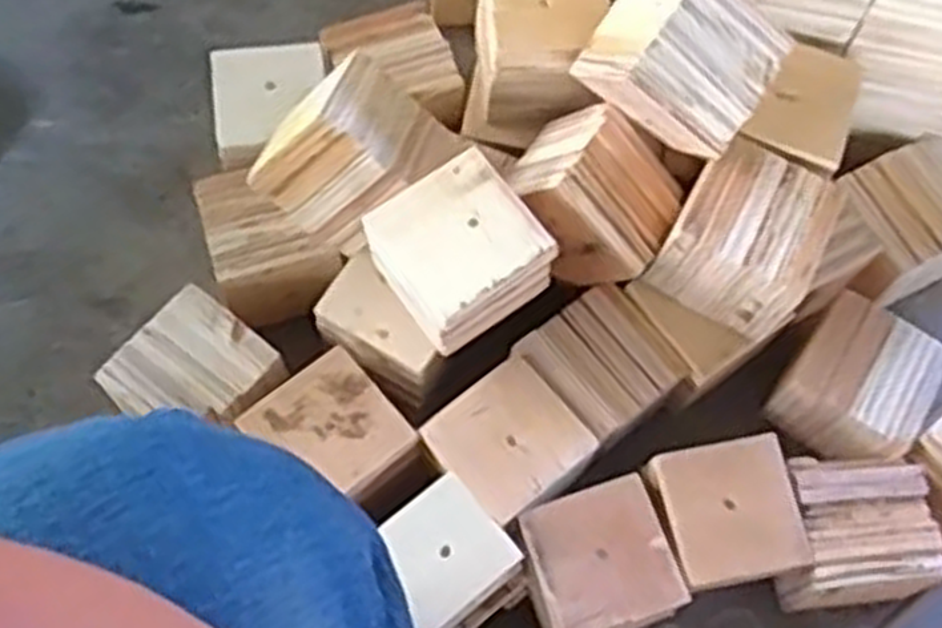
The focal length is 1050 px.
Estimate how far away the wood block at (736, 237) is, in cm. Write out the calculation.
Endpoints: (781, 156), (705, 317)
Real size: about 12.5 cm
Size in the image = sqrt((781 - 705)^2 + (317 - 156)^2) = 178 px
Distance = focal length * real size / size in the image = 1050 * 12.5 / 178 = 73.7 cm
